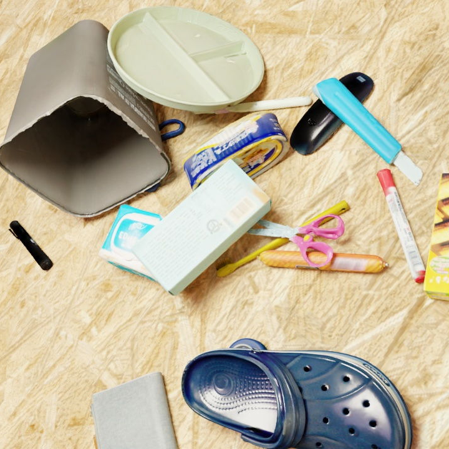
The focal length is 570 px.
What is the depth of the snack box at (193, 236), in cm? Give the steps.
Opposite edges: (151, 275), (254, 181)
True span across the line of sight ≈ 17.5 cm
Span in pixels = sqrt((254 - 151)^2 + (275 - 181)^2) = 139 px
Depth = focal length * true span / span in pixels = 570 * 17.5 / 139 = 71.8 cm
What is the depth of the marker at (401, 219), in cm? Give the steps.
Opposite edges: (381, 169), (422, 283)
True span across the line of sight ≈ 13.9 cm
Span in pixels = sqrt((422 - 381)^2 + (283 - 169)^2) = 121 px
Depth = focal length * true span / span in pixels = 570 * 13.9 / 121 = 65.5 cm
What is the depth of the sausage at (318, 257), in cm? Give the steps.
Opposite edges: (259, 256), (388, 265)
True span across the line of sight ≈ 15.6 cm
Span in pixels = sqrt((388 - 259)^2 + (265 - 256)^2) = 129 px
Depth = focal length * true span / span in pixels = 570 * 15.6 / 129 = 68.9 cm
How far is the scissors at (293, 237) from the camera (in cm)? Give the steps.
Opposite edges: (259, 220), (331, 259)
True span across the line of sight ≈ 10.2 cm
Span in pixels = sqrt((331 - 259)^2 + (259 - 220)^2) = 82 px
Depth = focal length * true span / span in pixels = 570 * 10.2 / 82 = 70.9 cm
